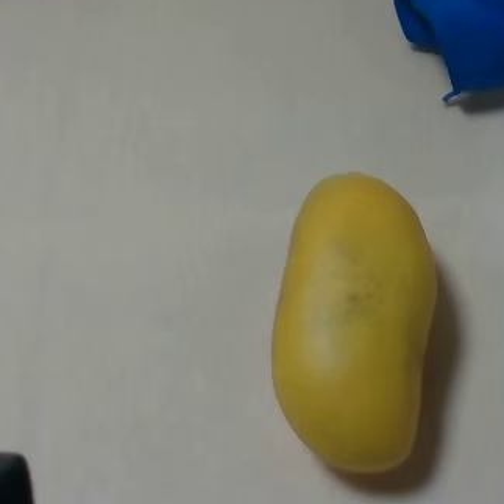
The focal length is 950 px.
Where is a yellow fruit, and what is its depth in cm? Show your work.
Pixel: (351, 317)
Edges: (333, 466), (373, 179)
Size in the image = √((373 − 333)² + (466 − 179)²) = 290 px
Physical size ≈ 11.3 cm
Distance = focal length × physical size / size in the image = 950 × 11.3 / 290 = 37.0 cm
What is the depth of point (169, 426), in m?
0.40
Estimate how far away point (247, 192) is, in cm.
46.9
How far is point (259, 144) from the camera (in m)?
0.49
